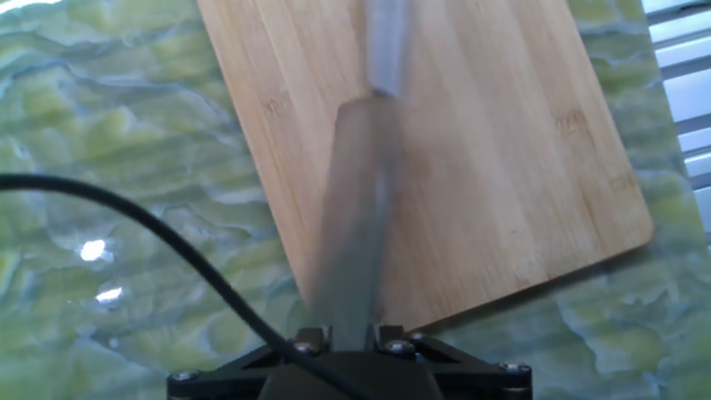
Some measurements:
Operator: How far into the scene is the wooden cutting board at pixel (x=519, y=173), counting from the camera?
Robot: 33.6 centimeters.
